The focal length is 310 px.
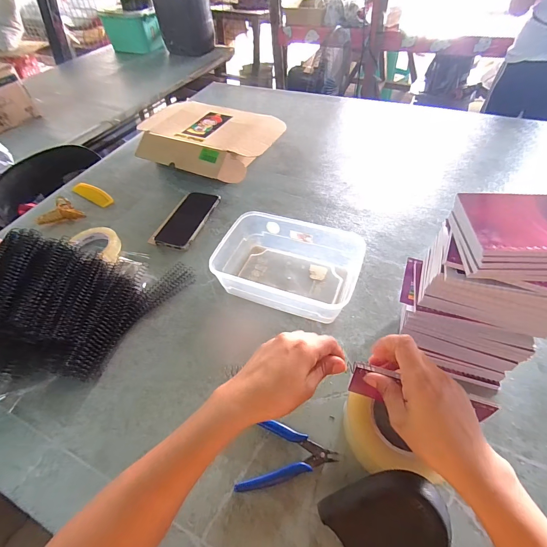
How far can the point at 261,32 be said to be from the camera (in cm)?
213.8

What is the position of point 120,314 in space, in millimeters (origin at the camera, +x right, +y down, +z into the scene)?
(-249, 67, 501)

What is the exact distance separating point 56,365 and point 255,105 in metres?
0.97

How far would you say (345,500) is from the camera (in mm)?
316

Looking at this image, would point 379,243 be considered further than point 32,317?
Yes

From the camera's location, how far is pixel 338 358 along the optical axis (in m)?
0.31

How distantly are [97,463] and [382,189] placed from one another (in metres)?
0.72

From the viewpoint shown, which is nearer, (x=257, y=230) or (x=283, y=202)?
(x=257, y=230)

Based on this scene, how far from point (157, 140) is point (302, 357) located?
0.76m

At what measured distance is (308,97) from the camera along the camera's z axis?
111.4cm

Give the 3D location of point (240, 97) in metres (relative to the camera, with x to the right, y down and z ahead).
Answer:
(-0.119, -0.645, 1.129)

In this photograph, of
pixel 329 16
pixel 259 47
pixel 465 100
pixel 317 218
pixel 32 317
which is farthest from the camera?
pixel 259 47

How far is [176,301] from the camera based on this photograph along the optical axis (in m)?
0.55

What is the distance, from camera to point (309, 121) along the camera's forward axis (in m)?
0.96

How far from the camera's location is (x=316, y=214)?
67.6 cm

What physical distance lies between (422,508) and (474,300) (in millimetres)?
212

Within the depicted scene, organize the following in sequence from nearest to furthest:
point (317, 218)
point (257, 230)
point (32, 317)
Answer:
1. point (32, 317)
2. point (257, 230)
3. point (317, 218)

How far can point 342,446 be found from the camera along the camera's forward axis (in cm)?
38.3

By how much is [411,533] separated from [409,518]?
1.2 cm

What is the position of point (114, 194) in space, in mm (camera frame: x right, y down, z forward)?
(-404, -199, 780)

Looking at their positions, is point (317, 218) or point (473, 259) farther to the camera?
point (317, 218)

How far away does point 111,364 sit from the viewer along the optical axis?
1.562 ft

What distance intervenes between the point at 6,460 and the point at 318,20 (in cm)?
228.1
